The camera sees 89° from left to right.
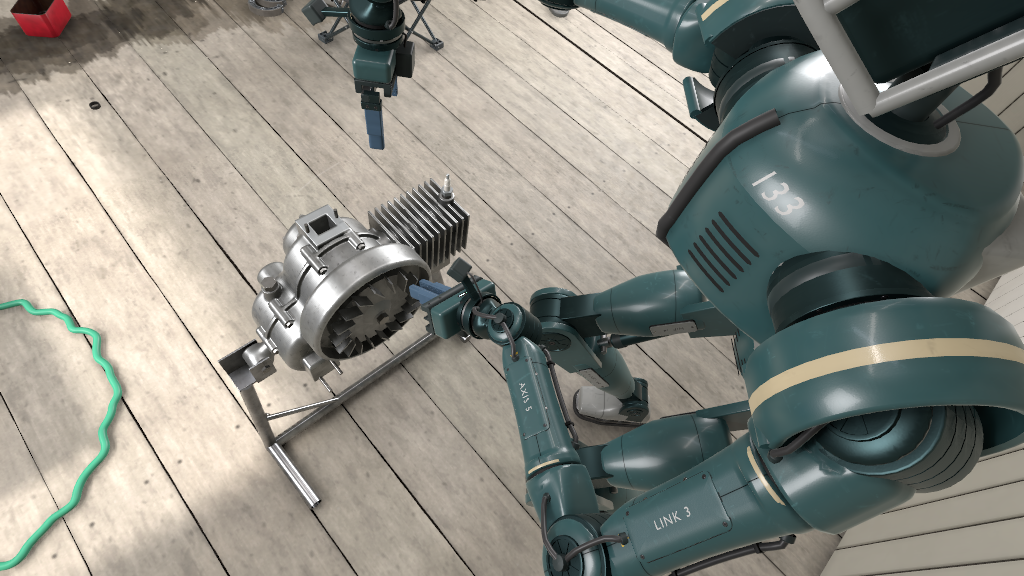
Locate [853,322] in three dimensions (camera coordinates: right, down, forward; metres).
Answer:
(0.226, 0.023, 0.347)

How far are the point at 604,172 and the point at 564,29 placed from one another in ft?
2.83

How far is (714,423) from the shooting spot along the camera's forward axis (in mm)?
768

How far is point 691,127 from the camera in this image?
207.2 cm

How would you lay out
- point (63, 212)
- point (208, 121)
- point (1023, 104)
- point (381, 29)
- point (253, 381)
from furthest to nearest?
point (1023, 104), point (208, 121), point (63, 212), point (253, 381), point (381, 29)

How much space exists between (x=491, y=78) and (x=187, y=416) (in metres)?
1.55

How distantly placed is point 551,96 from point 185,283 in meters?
1.42

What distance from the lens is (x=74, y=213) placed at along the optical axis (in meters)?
1.47

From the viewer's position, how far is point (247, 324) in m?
1.37

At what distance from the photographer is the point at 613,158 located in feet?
6.27

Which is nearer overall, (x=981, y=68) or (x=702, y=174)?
(x=981, y=68)

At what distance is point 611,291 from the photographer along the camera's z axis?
3.164ft

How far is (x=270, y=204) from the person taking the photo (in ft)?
5.20

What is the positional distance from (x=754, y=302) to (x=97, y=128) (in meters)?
1.98

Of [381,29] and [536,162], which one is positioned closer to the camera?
[381,29]

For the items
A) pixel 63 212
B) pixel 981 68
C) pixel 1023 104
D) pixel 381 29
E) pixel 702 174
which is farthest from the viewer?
pixel 1023 104

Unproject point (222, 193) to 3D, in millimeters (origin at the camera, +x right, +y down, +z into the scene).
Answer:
(-871, -284, 1580)

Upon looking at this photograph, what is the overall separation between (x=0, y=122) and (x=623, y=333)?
1.97 metres

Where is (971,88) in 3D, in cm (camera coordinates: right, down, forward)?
(192.2, -83.4, 219.7)

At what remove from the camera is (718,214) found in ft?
1.59

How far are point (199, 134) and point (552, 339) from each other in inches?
55.58

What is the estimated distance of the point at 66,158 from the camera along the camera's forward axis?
61.69 inches

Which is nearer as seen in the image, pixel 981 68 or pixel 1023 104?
pixel 981 68
